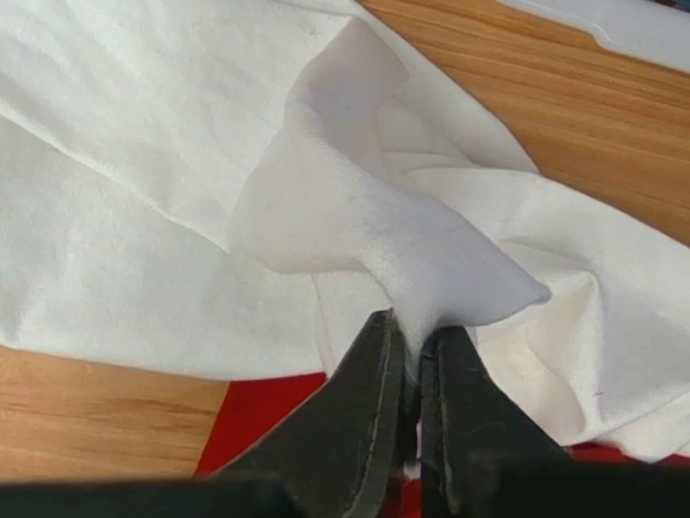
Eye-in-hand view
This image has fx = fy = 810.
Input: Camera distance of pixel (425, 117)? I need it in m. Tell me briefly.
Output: Roughly 0.334 metres from the viewpoint.
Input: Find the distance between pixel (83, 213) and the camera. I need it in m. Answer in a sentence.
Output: It's 0.317 metres away.
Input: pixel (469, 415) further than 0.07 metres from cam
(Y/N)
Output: Y
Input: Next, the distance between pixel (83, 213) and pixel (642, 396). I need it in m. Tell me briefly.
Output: Close to 0.228 metres.
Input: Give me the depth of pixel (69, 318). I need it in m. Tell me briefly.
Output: 0.313 metres.
